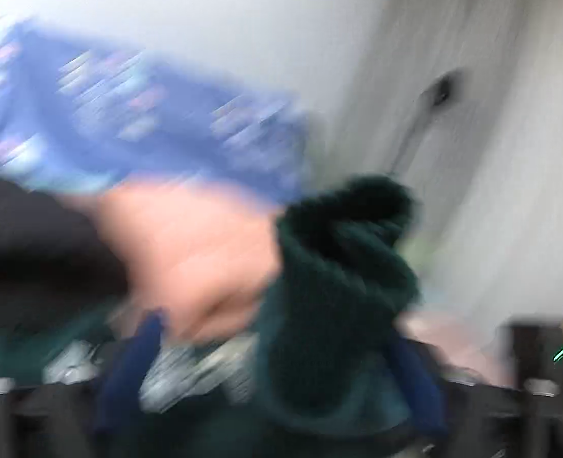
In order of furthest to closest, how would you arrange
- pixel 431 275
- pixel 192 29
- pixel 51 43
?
pixel 431 275 > pixel 192 29 > pixel 51 43

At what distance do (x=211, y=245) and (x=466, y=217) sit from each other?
112.5 cm

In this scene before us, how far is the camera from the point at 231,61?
119.9cm

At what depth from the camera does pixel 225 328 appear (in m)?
0.330

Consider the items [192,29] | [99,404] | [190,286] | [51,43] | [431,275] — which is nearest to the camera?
[99,404]

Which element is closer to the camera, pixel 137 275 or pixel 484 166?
pixel 137 275

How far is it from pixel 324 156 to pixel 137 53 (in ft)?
3.284

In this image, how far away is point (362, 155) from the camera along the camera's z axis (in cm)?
153.2

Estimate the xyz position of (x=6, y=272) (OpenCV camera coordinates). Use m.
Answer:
(-0.205, 0.033, 0.166)

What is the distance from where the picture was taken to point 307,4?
4.120 ft

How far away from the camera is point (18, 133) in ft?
2.084

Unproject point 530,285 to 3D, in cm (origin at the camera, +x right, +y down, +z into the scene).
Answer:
(90.0, 20.1, 85.4)

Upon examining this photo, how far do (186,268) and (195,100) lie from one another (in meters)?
0.898

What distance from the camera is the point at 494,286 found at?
0.975m

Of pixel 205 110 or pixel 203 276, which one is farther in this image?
pixel 205 110

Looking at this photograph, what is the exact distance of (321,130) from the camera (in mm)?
1690

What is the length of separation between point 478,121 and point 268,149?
90.6cm

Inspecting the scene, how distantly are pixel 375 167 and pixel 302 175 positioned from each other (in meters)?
0.388

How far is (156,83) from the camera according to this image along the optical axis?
3.031 feet

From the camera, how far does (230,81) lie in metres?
1.239

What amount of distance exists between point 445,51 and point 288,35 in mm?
771

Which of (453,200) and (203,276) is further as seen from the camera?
(453,200)

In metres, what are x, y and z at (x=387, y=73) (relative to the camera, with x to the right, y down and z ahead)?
(0.566, -0.822, 1.457)
